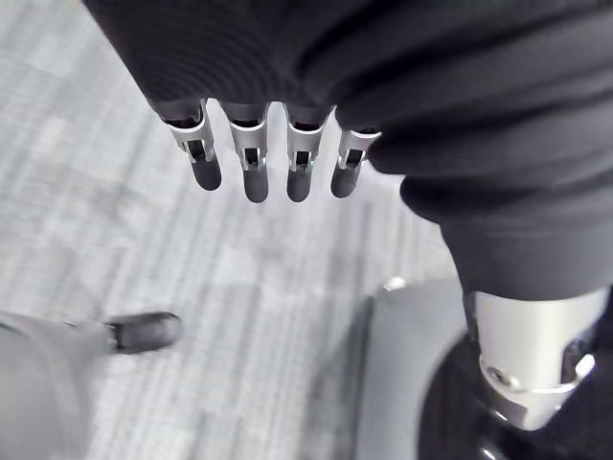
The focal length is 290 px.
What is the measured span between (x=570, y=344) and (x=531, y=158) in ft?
0.40

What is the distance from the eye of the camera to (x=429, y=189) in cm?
11.2

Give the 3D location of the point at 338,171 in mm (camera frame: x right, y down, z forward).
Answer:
(15, -41, 178)

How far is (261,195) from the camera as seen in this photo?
0.18 meters

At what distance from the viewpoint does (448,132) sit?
8.2 cm

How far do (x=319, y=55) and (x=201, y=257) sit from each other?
1.860 feet

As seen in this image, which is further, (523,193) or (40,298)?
(40,298)

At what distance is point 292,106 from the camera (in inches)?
3.79

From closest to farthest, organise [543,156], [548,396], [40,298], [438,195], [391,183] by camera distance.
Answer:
[543,156] < [438,195] < [548,396] < [40,298] < [391,183]

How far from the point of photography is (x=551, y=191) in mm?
86

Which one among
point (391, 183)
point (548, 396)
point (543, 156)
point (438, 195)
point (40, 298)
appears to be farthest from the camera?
point (391, 183)

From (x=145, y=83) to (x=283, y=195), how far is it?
23.65 inches

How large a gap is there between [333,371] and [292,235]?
318 mm

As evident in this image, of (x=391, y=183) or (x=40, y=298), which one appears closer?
(x=40, y=298)

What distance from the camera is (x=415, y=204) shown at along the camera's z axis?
12.1 cm

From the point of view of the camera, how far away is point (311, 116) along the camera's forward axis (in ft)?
0.35

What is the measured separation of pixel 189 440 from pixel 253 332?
205 mm

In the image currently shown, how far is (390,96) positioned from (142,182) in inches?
23.84

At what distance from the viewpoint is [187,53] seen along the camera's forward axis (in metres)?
0.07

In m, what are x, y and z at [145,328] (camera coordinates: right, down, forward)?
(-0.278, 0.148, 0.478)

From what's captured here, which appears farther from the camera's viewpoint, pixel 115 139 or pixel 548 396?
pixel 115 139

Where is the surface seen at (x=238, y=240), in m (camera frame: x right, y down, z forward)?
(-0.159, 0.003, 0.615)

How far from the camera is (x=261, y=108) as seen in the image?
0.12 metres
